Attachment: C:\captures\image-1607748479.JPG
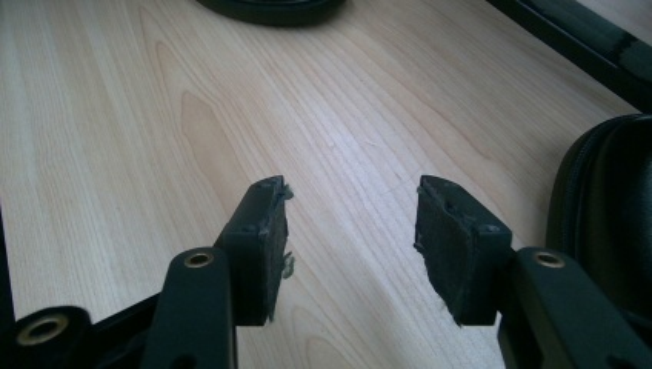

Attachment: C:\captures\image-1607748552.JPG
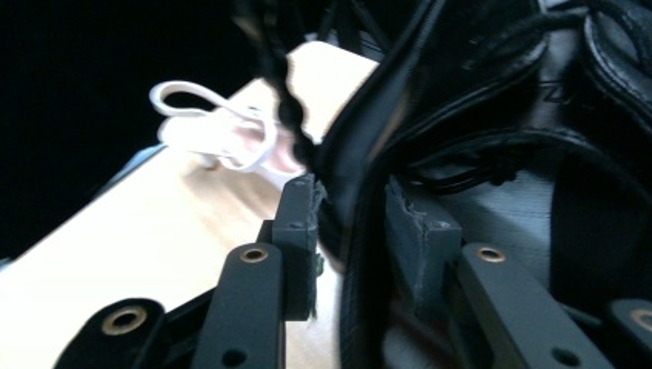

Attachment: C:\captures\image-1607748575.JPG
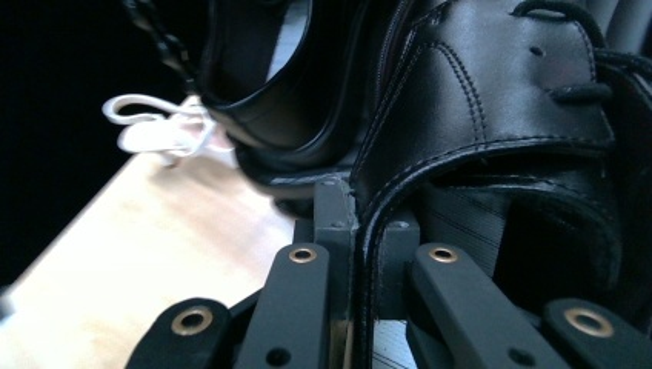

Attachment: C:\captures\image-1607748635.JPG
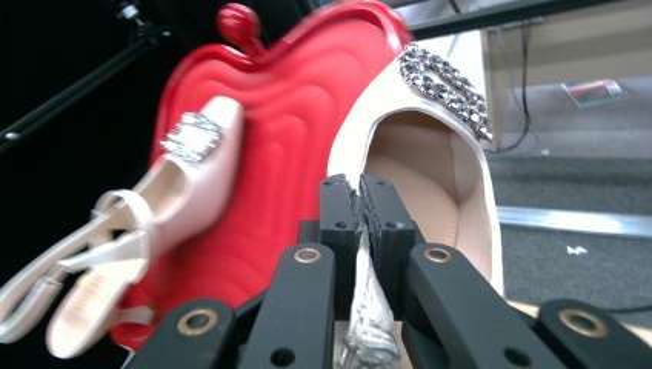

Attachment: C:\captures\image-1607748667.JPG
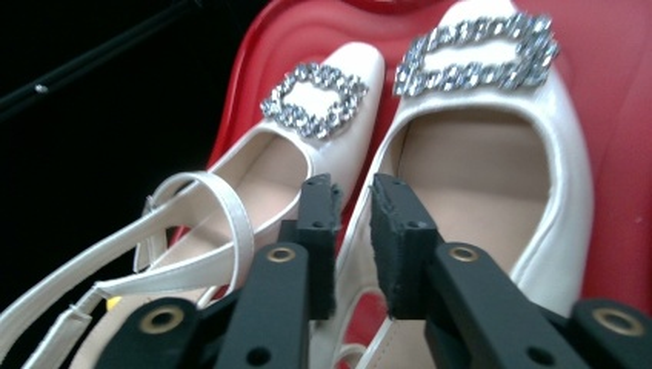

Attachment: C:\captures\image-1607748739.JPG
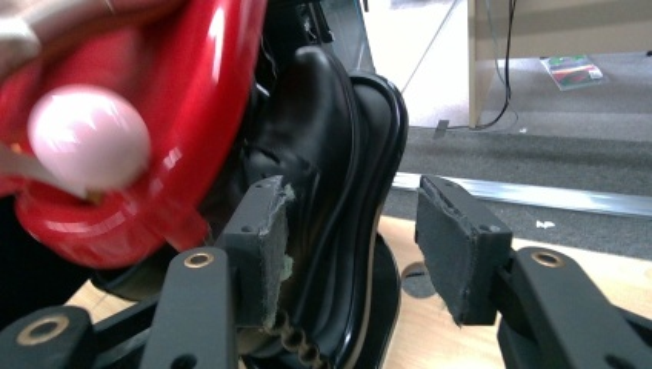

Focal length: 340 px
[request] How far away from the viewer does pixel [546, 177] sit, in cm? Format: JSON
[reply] {"estimate_cm": 122.1}
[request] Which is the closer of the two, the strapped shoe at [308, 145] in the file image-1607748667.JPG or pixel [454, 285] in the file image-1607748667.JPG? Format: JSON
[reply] {"estimate": "pixel [454, 285] in the file image-1607748667.JPG"}
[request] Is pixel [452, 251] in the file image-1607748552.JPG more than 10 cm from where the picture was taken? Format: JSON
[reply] {"estimate": false}
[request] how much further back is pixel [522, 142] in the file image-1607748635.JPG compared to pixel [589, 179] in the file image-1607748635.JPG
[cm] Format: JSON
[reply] {"estimate_cm": 26.5}
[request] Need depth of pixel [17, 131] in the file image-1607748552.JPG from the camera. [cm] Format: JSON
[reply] {"estimate_cm": 60.2}
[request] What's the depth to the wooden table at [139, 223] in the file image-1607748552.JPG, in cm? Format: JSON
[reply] {"estimate_cm": 37.3}
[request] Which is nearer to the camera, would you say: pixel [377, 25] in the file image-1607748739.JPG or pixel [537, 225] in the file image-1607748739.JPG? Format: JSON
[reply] {"estimate": "pixel [537, 225] in the file image-1607748739.JPG"}
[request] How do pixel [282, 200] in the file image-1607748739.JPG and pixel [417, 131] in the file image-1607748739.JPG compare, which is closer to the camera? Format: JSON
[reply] {"estimate": "pixel [282, 200] in the file image-1607748739.JPG"}
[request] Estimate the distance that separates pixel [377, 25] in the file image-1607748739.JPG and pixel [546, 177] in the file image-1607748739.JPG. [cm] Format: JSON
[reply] {"estimate_cm": 172.3}
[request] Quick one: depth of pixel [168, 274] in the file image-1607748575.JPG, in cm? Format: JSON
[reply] {"estimate_cm": 37.0}
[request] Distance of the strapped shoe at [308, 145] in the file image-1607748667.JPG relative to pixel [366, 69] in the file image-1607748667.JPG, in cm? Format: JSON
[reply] {"estimate_cm": 5.1}
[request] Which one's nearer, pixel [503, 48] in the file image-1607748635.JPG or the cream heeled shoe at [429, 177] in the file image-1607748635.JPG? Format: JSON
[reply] {"estimate": "cream heeled shoe at [429, 177] in the file image-1607748635.JPG"}
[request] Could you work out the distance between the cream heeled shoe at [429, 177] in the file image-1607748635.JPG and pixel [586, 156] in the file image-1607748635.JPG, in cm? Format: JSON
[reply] {"estimate_cm": 156.7}
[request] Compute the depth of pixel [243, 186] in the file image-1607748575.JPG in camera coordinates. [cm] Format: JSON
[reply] {"estimate_cm": 40.8}
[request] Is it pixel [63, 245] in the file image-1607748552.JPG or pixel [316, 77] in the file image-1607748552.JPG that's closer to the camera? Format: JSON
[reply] {"estimate": "pixel [63, 245] in the file image-1607748552.JPG"}
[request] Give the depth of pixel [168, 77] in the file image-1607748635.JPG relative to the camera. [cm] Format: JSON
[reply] {"estimate_cm": 128.5}
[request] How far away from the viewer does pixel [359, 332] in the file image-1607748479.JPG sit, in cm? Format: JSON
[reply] {"estimate_cm": 15.2}
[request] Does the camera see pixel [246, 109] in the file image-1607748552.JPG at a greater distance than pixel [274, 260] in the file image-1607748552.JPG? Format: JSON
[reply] {"estimate": true}
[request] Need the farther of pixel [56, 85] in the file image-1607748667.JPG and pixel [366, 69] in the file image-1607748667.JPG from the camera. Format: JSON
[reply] {"estimate": "pixel [56, 85] in the file image-1607748667.JPG"}
